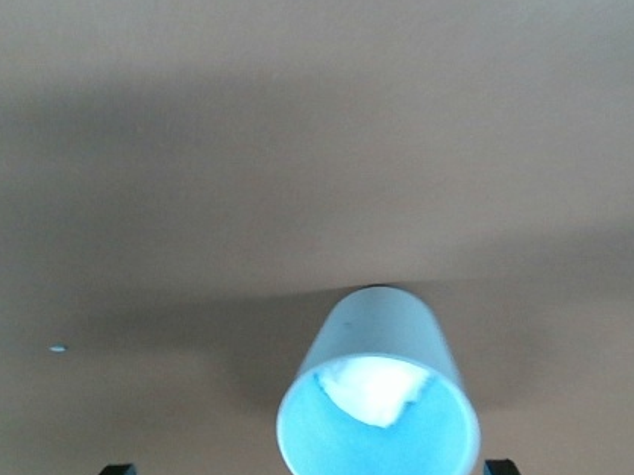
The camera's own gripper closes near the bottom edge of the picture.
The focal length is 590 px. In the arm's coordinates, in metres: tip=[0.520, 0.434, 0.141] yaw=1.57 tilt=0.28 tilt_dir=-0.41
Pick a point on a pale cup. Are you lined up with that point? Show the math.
Pale cup: at (379, 413)
Spot straight below the gripper: (342, 348)
Error right in the picture ~ 0.012 m
Error up in the picture ~ -0.057 m
Picture right, in the arm's axes = (cos(yaw), sin(yaw)) = (cos(1.57), sin(1.57)) = (0.001, 1.000)
Picture up, in the arm's axes = (-sin(yaw), cos(yaw)) = (-1.000, 0.001)
Move = error right * picture right + error up * picture up = 0.012 * (0.001, 1.000) + (-0.057) * (-1.000, 0.001) = (0.057, 0.012) m
Target = tip + move = (0.520, 0.434) + (0.057, 0.012) = (0.577, 0.446) m
Distance to move = sqrt(0.057**2 + 0.012**2) = 0.058 m
Lined up (within 0.02 m)? 0.058 >= 0.02, so no
